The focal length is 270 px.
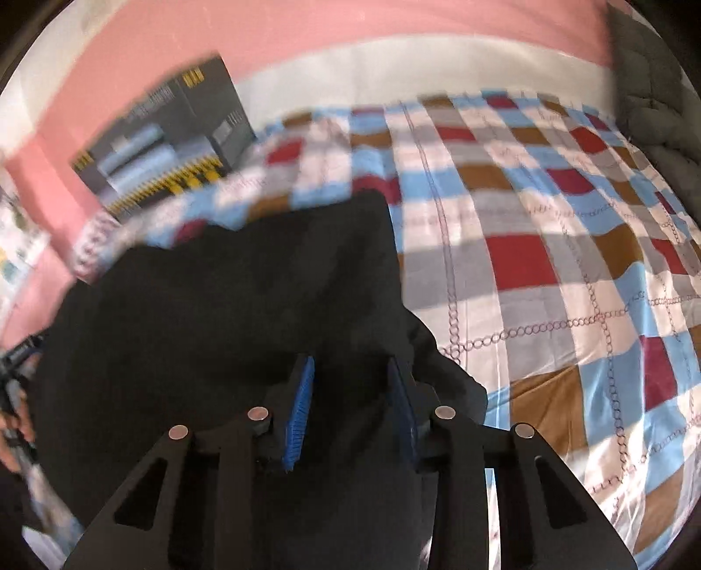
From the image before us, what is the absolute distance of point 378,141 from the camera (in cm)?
39.1

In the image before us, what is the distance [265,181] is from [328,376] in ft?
1.247

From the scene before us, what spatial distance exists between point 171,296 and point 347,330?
0.123m

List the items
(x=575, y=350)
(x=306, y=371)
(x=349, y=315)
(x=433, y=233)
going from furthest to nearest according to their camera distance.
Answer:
(x=433, y=233) → (x=575, y=350) → (x=349, y=315) → (x=306, y=371)

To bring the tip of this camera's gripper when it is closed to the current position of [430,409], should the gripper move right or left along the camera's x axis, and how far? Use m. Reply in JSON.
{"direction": "right", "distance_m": 0.025}

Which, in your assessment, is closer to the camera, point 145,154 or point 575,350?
point 575,350

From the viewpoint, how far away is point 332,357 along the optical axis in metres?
0.121

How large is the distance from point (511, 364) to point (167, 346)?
0.231m

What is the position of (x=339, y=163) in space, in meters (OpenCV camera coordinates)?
(-0.013, -0.196, 0.371)

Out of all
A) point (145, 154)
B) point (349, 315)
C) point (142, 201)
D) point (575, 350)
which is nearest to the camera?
point (349, 315)

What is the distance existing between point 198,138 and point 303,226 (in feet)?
1.265

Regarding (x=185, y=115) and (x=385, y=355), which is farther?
(x=185, y=115)

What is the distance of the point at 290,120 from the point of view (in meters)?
0.501

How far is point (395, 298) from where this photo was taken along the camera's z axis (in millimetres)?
134

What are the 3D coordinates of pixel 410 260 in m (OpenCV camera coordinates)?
(0.057, -0.032, 0.242)

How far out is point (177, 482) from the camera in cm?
4.4

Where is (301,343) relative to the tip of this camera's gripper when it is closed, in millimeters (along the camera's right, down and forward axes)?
(-24, -13, -3)

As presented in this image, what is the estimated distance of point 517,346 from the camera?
0.170 meters

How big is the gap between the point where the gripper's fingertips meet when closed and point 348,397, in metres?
0.018

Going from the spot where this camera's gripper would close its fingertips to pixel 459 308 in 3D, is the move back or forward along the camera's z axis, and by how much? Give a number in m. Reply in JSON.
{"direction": "forward", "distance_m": 0.073}

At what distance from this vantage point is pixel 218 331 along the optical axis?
0.447 feet

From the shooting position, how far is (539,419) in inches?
5.26

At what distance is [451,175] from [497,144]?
14.9cm

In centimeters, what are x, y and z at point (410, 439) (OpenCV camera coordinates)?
(1.8, 4.3, 7.0)

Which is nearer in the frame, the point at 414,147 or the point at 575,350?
the point at 575,350

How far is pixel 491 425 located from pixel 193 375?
0.607ft

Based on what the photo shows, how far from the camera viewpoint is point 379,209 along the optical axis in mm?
166
